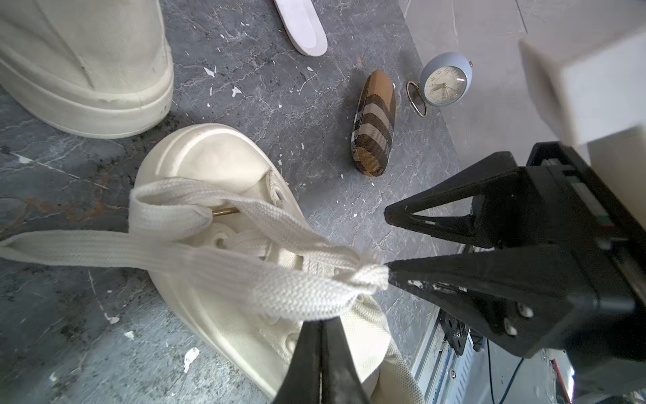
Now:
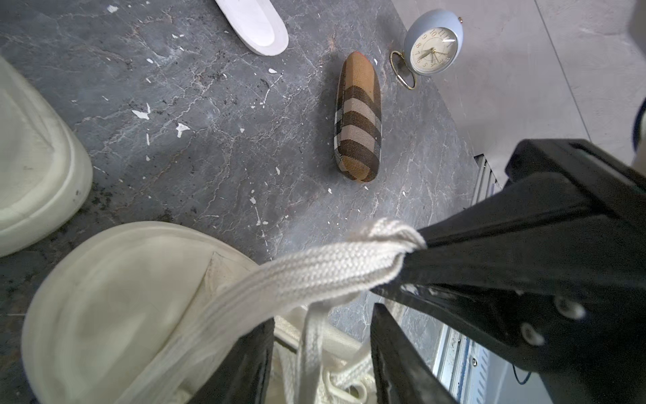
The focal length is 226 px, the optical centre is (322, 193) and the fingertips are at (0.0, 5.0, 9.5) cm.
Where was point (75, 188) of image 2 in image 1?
[166, 103]
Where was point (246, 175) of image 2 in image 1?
[277, 141]
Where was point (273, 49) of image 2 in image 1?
[313, 51]
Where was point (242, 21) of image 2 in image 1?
[294, 25]
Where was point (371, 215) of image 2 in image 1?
[374, 208]
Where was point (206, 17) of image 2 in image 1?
[267, 16]
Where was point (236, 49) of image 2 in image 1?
[285, 45]
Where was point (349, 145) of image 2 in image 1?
[364, 139]
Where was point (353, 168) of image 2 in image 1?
[365, 160]
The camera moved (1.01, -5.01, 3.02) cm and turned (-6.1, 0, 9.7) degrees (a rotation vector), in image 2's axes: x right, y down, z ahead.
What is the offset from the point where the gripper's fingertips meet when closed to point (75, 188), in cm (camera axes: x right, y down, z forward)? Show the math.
In image 1: (166, 103)
Lens distortion: small, but non-square pixels can throw off triangulation
Estimated depth ≈ 11.2 cm
Right of the camera = (x - centre x) · depth / focal length = (75 - 322) · 11.2 / 226 = -12.2 cm
Down from the camera = (y - centre y) · depth / focal length = (188 - 193) · 11.2 / 226 = -0.2 cm
Offset = (right, down, depth) - fingertips = (-12.2, -0.2, 11.2) - (0.0, 5.0, 9.5) = (-12.2, -5.2, 1.7) cm
Between the fingers? no
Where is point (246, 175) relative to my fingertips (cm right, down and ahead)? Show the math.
In image 1: (277, 141)
Lens distortion: small
With the camera's turn undone = (277, 141) rotated by (6.1, 0, -9.7) degrees = (265, 124)
Disparity in y = 124 - 175 = -51 px
Pixels from centre = 124 - 193 = -69 px
Depth = (focal length · move down - pixels from centre · move ahead) / disparity = (226 · (-5.01) - (-69) · 3.02) / (-51) = (-1132.26 - (-208.38)) / (-51) = -923.88 / (-51) = 18.1 cm
Right of the camera = (x - centre x) · depth / focal length = (246 - 322) · 18.1 / 226 = -6.1 cm
Down from the camera = (y - centre y) · depth / focal length = (175 - 193) · 18.1 / 226 = -1.4 cm
Offset = (right, down, depth) - fingertips = (-6.1, -1.4, 18.1) - (0.0, 5.0, 9.5) = (-6.1, -6.4, 8.6) cm
Between the fingers? no
